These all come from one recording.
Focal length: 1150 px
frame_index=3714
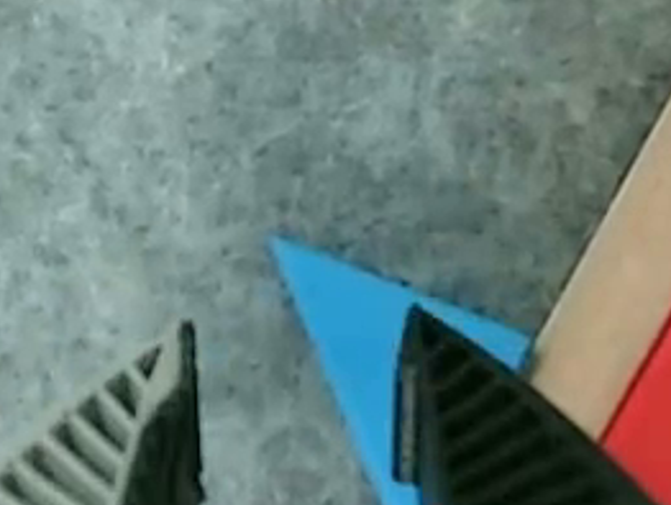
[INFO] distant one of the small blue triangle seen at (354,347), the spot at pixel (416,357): The small blue triangle seen at (354,347)
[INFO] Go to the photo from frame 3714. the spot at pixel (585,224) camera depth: 0.15 m
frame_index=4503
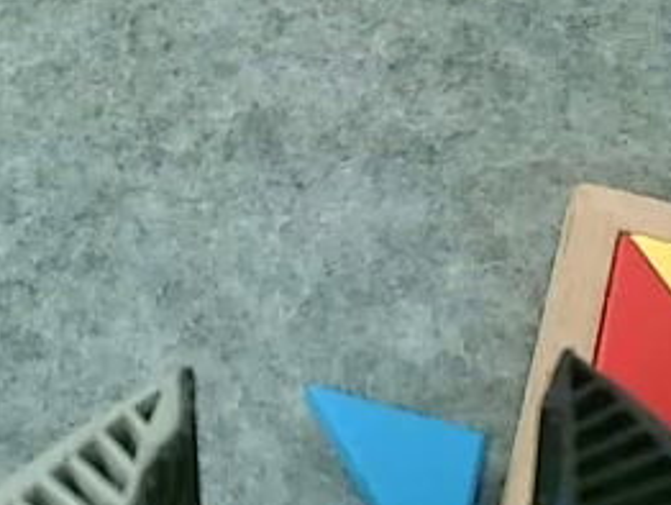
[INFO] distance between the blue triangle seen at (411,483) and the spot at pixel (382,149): 0.08 m
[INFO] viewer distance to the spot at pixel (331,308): 0.23 m
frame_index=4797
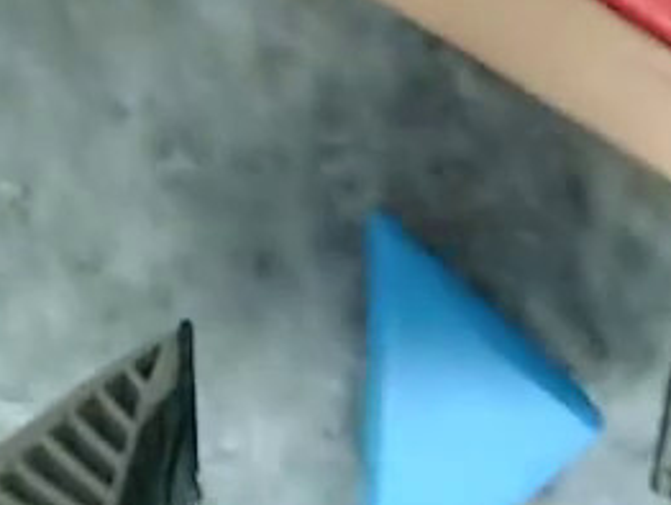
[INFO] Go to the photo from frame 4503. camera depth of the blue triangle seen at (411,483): 0.21 m
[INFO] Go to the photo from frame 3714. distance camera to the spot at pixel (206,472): 0.15 m
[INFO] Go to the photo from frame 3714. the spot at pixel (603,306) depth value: 0.14 m
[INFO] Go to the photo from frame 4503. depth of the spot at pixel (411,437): 0.21 m
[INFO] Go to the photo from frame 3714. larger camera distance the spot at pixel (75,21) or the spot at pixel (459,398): The spot at pixel (75,21)
